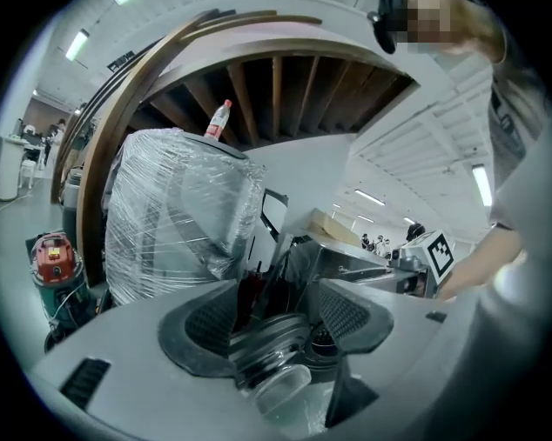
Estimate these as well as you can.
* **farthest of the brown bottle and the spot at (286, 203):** Not in this picture
